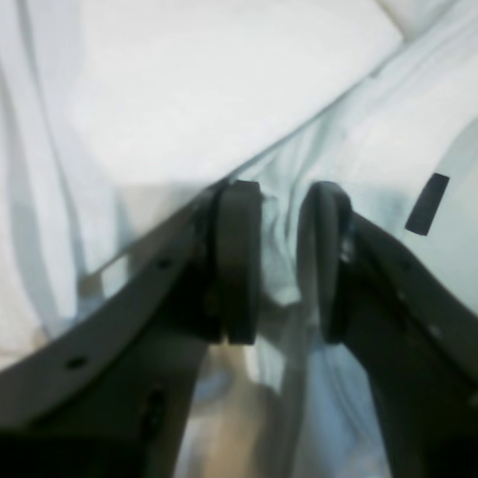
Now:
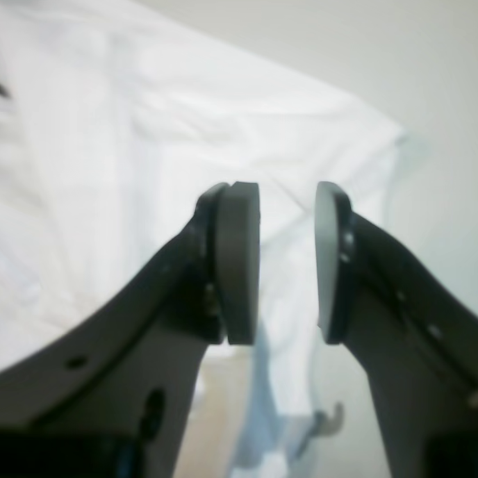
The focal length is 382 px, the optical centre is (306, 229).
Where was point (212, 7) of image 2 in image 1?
out of view
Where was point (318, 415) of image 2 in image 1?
hidden
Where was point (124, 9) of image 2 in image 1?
out of view
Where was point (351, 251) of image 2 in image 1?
on the gripper
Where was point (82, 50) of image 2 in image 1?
out of view
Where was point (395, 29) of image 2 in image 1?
out of view
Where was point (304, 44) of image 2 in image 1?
out of view
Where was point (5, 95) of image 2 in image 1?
out of view
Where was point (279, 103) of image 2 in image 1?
out of view
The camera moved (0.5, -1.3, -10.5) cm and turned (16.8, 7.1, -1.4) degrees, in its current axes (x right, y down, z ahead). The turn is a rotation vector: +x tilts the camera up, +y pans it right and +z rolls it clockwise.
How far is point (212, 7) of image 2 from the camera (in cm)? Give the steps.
Same point in image 1: out of view, so can't triangulate
Depth by eye ≈ 24.2 cm
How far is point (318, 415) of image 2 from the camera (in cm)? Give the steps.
Same point in image 1: hidden, so can't triangulate
Depth by eye ≈ 23.5 cm
